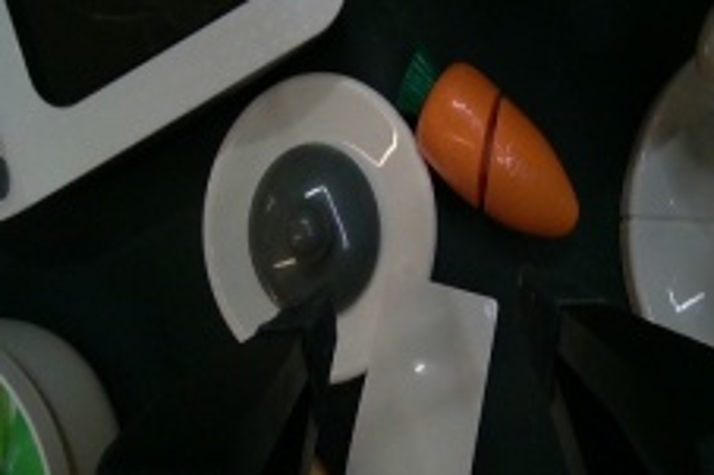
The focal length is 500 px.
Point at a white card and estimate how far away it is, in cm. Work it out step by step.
Position in the image: (429, 438)
Opposite edges: (354, 433), (472, 453)
Size in the image = sqrt((472 - 354)**2 + (453 - 433)**2) = 120 px
Actual size ~ 5.2 cm
Distance = focal length * actual size / size in the image = 500 * 5.2 / 120 = 21.7 cm
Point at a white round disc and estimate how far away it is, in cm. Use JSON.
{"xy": [401, 199], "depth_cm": 21.4}
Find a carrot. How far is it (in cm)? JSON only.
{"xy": [504, 146], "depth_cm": 19.9}
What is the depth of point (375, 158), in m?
0.216
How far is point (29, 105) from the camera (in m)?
0.195
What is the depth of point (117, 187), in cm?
22.2
